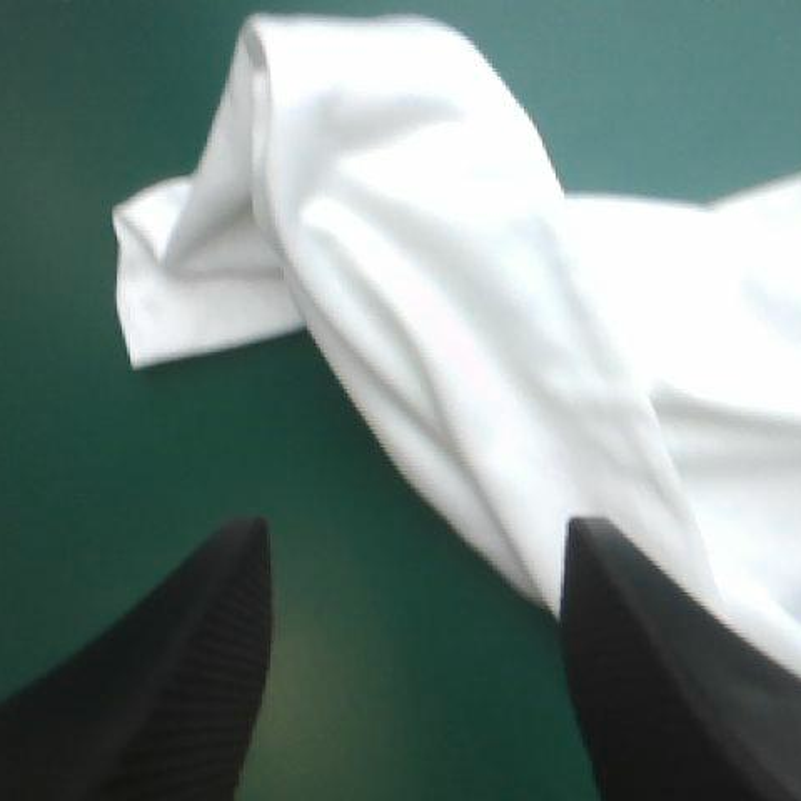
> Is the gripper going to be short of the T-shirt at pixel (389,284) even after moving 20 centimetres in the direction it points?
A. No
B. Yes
A.
